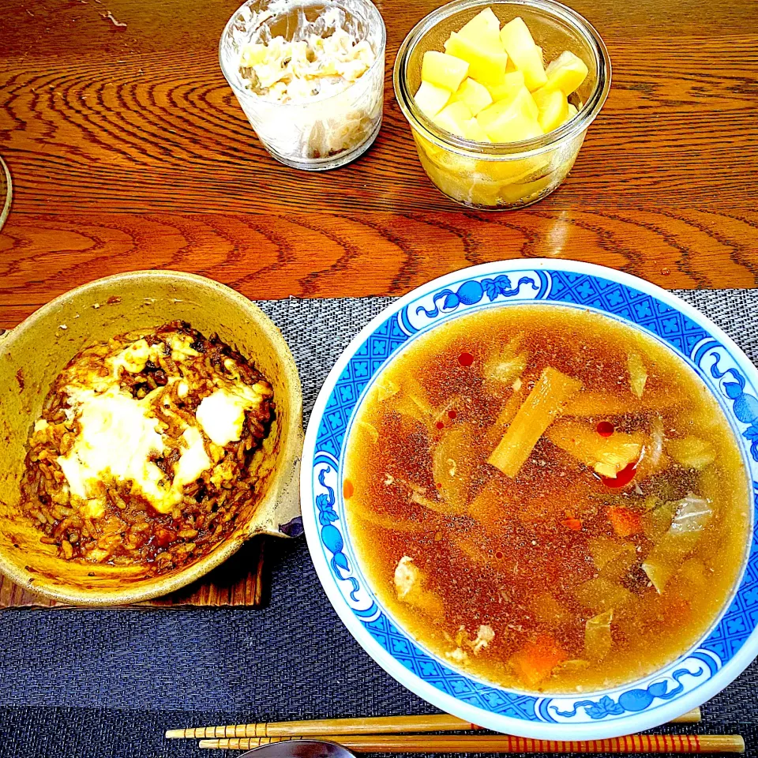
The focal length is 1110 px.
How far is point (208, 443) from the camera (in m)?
0.46
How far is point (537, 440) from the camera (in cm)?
45.2
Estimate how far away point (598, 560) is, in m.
0.43
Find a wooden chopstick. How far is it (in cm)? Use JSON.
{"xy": [508, 742], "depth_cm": 44.8}
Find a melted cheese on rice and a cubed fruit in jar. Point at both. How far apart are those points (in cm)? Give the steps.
Melted cheese on rice: at (144, 433), depth ≈ 45.8 cm
Cubed fruit in jar: at (523, 52), depth ≈ 48.8 cm
Offset in the image plane ≈ 23.2 cm
Depth offset = 48.8 − 45.8 = 3.0 cm
Distance = √(offset in the image plane² + depth offset²) = √(23.2² + 3.0²) = 23.4 cm
